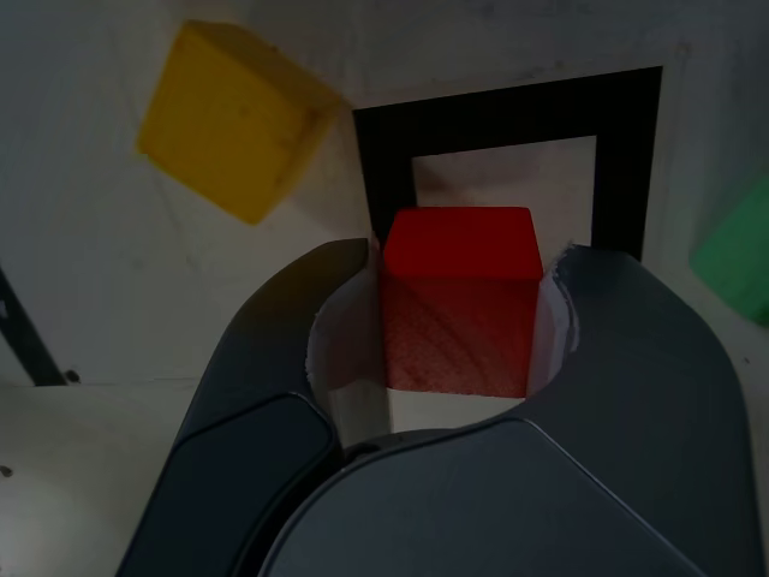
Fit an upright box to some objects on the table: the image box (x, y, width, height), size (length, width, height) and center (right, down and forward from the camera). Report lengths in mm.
- yellow cube: [138, 22, 204, 202], [42, 39, 41], [-40, -52, 144] mm

